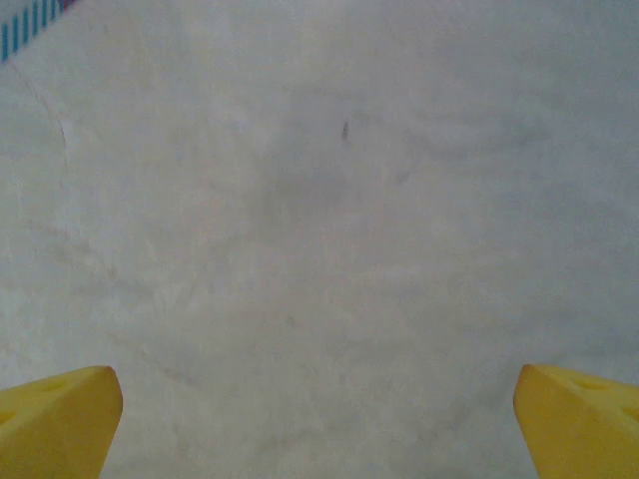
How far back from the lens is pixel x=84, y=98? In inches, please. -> approximately 8.9 in
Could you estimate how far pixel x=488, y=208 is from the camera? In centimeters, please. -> approximately 17.7 cm
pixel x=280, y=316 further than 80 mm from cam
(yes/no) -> yes
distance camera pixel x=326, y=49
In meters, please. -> approximately 0.253 m
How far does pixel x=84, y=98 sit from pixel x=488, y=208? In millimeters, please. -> approximately 230 mm
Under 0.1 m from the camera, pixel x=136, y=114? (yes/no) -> no
